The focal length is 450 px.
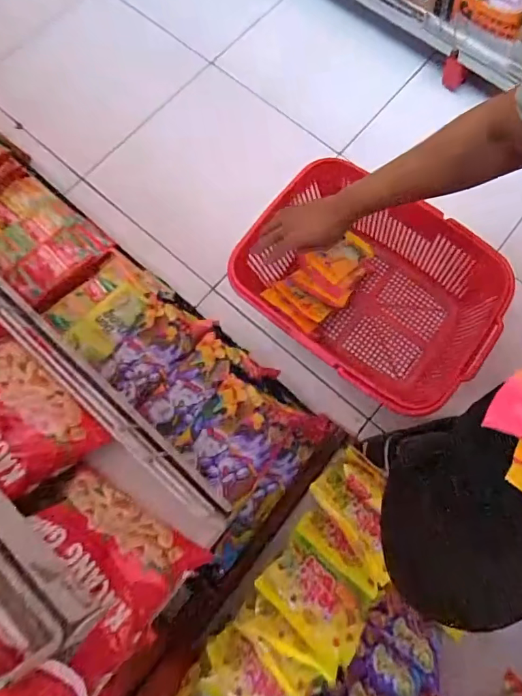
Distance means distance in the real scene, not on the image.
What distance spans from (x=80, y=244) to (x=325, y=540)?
22.89 inches

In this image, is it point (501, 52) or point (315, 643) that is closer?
point (315, 643)

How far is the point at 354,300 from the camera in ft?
2.784

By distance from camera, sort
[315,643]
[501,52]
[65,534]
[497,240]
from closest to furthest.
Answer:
[65,534], [315,643], [501,52], [497,240]

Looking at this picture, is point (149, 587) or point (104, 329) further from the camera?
point (104, 329)

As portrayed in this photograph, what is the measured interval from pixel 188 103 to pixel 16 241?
52.4 cm

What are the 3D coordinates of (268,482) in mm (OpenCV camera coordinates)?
(23, 172, 677)

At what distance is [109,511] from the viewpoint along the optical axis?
44.1 centimetres

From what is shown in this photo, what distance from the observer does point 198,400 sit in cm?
69.9

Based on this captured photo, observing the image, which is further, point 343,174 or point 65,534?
point 343,174

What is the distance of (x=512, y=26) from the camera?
0.648 meters

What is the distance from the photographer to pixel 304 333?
0.780m

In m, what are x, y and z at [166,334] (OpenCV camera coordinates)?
(-0.127, -0.034, 0.722)

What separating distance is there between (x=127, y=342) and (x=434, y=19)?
0.817 meters

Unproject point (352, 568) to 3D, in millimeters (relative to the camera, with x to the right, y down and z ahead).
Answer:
(124, 259, 603)

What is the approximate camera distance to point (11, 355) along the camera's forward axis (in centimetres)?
49.1

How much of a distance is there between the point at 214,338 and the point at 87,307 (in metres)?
0.219

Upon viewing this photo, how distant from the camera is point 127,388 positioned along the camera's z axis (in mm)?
726

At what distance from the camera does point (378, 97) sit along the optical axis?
1113 mm

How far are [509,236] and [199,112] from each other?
2.636 feet

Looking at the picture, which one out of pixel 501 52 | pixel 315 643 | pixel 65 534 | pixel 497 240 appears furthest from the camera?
pixel 497 240

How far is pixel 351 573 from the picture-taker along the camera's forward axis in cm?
59.9

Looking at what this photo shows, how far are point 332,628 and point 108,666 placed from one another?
0.884ft
